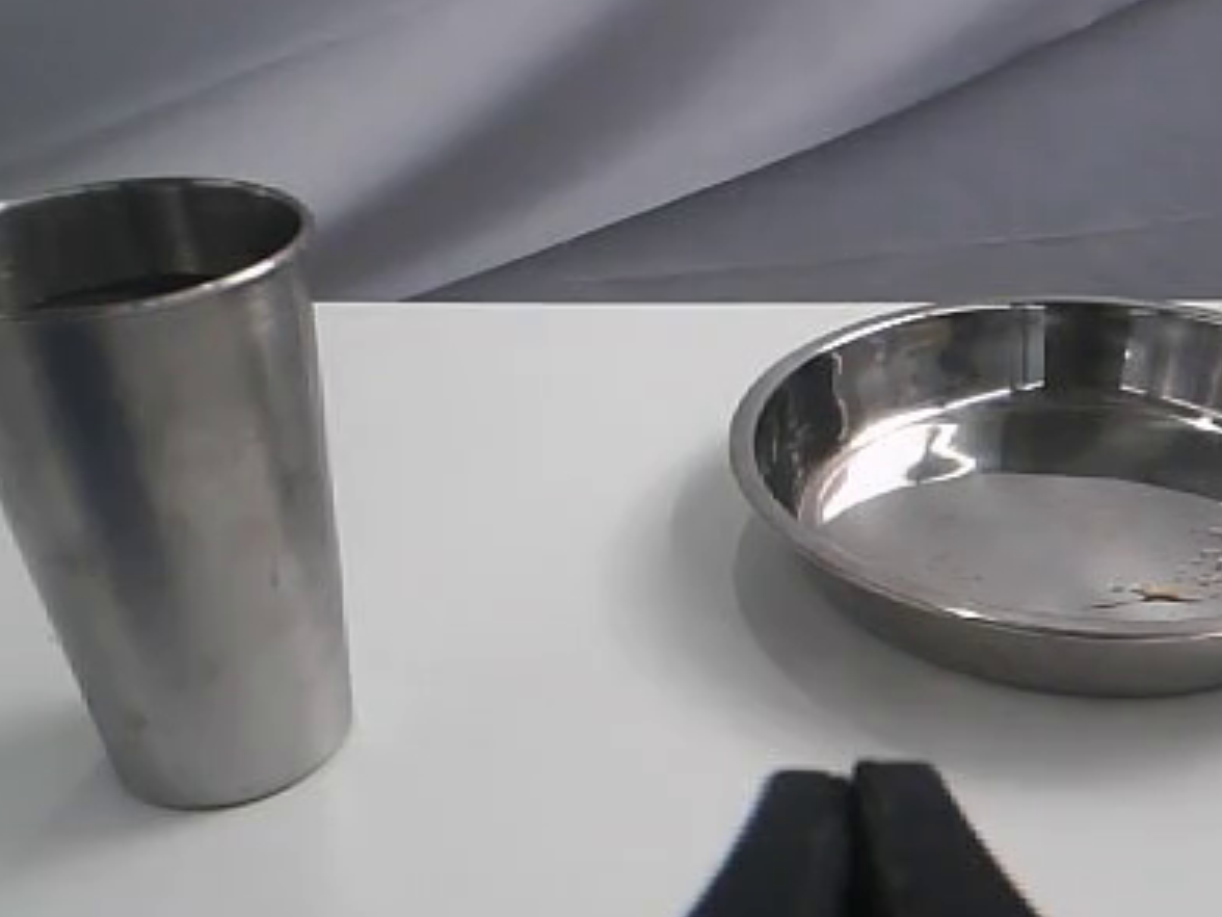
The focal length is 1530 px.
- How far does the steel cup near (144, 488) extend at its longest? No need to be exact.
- 0.16 m
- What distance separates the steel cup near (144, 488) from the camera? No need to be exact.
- 0.34 m
